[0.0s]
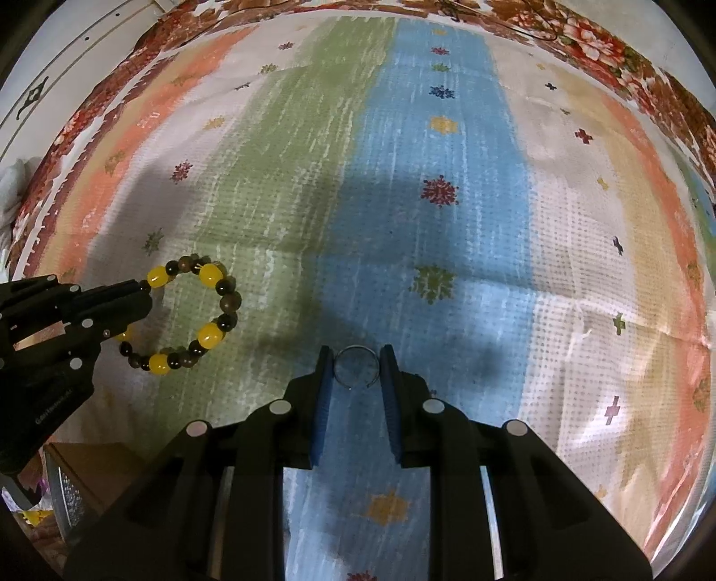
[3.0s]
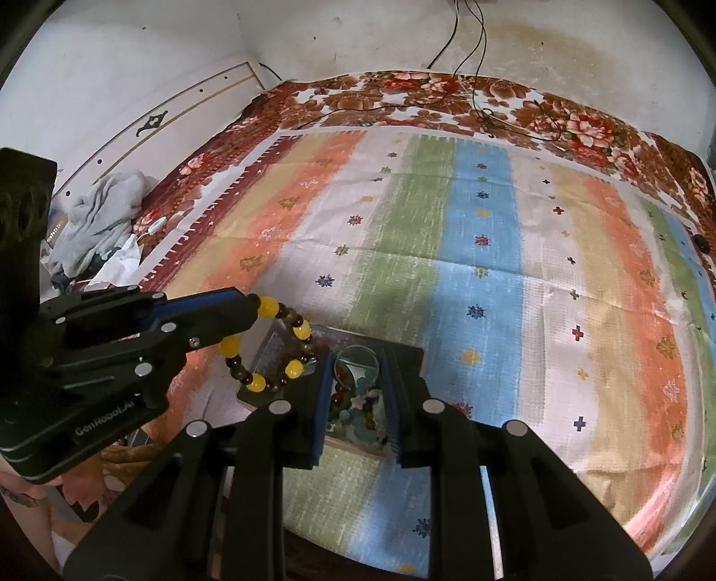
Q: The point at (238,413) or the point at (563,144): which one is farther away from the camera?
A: point at (563,144)
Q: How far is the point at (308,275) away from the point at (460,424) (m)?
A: 0.314
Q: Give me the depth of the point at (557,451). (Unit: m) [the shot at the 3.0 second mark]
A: 0.182
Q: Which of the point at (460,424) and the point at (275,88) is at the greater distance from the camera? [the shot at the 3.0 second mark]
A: point at (275,88)
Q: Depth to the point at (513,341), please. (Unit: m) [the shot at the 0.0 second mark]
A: 0.124
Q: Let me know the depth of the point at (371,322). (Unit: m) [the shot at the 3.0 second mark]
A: 0.311
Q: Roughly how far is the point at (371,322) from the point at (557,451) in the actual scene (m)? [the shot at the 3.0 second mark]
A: 0.255
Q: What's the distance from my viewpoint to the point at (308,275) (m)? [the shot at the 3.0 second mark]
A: 0.363
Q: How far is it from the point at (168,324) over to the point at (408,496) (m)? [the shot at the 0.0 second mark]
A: 0.164
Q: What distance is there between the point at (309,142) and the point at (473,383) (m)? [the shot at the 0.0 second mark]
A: 0.179
